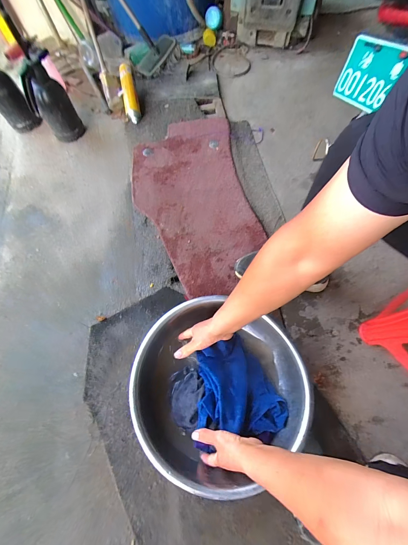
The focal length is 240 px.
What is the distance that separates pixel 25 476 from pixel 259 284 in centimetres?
73.9

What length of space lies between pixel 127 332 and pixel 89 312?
0.141 metres

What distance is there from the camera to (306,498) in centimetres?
30.3

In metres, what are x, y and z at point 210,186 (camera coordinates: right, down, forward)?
(0.024, -0.330, 0.920)

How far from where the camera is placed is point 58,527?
0.553m

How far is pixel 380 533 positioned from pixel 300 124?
1.280 m

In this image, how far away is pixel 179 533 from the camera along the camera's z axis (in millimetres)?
553

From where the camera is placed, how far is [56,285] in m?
0.790

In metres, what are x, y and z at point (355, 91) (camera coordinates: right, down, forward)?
(0.370, -0.443, 0.584)

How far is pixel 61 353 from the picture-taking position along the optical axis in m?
0.713

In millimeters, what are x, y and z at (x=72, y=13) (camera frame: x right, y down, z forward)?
(-635, -1257, 1159)

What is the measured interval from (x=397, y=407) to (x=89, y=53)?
178.6 cm

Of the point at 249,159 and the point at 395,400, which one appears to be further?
the point at 249,159

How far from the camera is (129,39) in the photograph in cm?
131.9

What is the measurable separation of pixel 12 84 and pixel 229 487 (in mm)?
1502

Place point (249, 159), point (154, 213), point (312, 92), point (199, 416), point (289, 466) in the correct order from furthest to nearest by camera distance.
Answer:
point (312, 92) > point (249, 159) > point (154, 213) > point (199, 416) > point (289, 466)

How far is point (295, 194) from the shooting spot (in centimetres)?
92.0

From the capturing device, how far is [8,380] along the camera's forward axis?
2.256 feet

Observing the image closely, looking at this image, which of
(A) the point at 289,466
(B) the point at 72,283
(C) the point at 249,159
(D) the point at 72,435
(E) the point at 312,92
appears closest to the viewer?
(A) the point at 289,466

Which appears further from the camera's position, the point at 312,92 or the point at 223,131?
the point at 312,92

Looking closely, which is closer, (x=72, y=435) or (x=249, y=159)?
(x=72, y=435)

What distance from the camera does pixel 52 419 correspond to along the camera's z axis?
0.649 metres

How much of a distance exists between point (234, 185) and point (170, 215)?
0.876 feet
